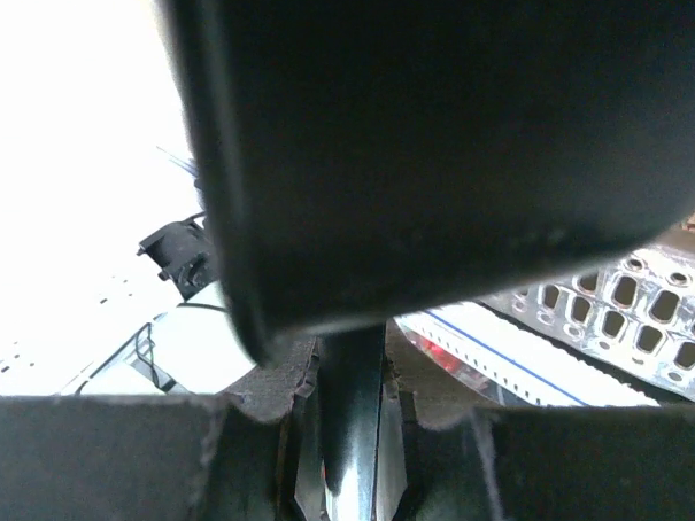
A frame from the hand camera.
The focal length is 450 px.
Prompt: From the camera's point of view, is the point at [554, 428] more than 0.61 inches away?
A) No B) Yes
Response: B)

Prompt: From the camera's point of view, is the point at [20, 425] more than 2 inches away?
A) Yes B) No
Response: B)

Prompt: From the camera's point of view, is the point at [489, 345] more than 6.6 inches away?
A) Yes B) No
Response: A)

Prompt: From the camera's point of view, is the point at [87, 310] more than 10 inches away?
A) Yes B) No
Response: A)

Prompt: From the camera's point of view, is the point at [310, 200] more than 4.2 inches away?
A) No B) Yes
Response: A)

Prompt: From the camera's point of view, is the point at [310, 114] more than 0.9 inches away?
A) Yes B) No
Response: A)

